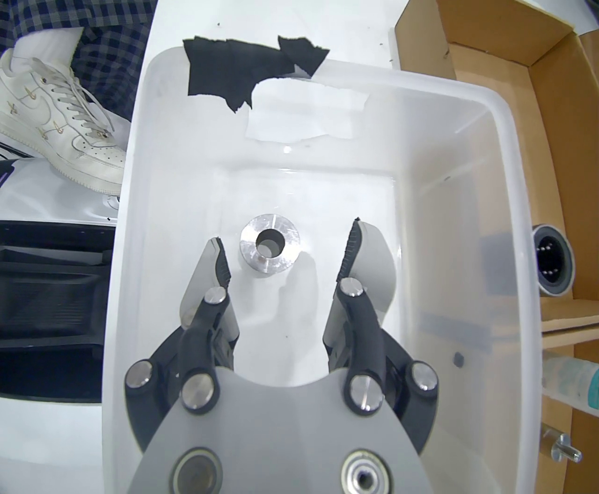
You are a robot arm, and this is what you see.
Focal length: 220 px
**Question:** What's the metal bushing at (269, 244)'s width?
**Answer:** 3.7 cm.

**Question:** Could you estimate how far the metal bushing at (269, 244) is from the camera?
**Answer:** 14.7 cm.

